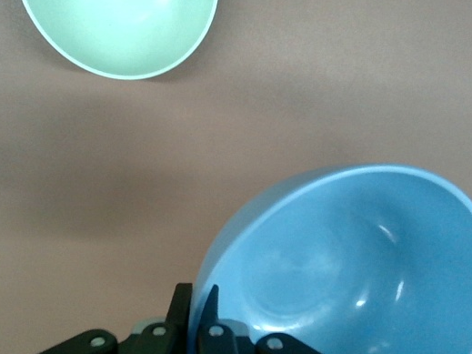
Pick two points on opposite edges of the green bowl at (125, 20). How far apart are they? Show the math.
Real size ~ 12.4 cm
Edges: (33, 20), (211, 20)
Apparent size = 211 - 33 = 178 px
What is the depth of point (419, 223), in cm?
16.4
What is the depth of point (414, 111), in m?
0.388
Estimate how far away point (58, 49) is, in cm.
24.5
